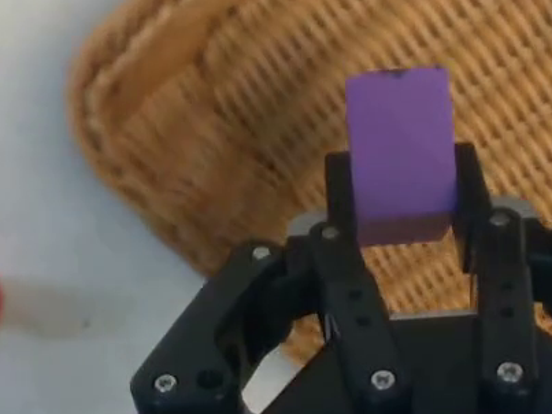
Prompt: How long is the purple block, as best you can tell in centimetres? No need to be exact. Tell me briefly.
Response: The physical length of the purple block comes to roughly 4 cm.

